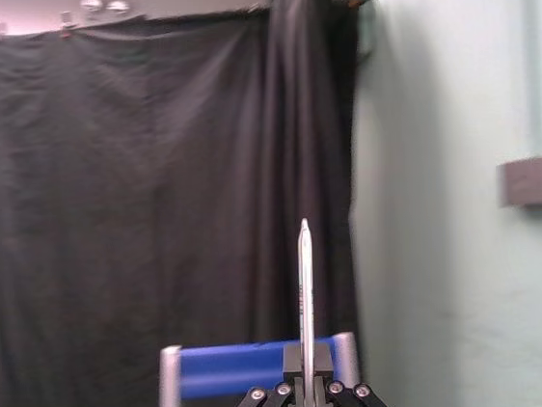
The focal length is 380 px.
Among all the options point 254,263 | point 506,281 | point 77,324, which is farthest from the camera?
point 77,324

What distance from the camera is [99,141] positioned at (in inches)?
52.44

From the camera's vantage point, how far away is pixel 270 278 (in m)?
1.12

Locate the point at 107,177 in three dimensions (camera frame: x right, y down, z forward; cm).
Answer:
(-56.0, -8.7, 132.1)

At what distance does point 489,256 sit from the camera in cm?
81.7

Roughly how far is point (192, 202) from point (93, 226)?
0.36 meters

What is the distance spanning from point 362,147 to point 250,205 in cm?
48.5

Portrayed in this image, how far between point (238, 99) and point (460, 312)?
93.9cm

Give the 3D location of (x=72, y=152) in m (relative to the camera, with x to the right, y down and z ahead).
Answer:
(-0.689, -0.175, 1.344)

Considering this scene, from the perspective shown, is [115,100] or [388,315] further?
[115,100]

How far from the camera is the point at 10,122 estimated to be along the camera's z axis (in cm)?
139.2

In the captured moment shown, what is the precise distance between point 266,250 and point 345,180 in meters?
0.32

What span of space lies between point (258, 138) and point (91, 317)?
83.6cm

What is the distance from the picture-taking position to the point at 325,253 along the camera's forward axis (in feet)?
3.15

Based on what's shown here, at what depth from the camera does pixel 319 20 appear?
1076mm

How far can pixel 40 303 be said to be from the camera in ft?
4.33

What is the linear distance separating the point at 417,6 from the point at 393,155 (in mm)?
420

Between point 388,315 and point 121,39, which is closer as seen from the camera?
point 388,315

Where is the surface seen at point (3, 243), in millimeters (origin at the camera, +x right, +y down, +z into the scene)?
(-939, 141, 1348)

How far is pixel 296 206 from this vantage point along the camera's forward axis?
106.1 centimetres

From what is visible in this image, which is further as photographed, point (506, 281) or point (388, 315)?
point (388, 315)

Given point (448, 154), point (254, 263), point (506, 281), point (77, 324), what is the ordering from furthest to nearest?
1. point (77, 324)
2. point (254, 263)
3. point (448, 154)
4. point (506, 281)

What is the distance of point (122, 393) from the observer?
1.27m
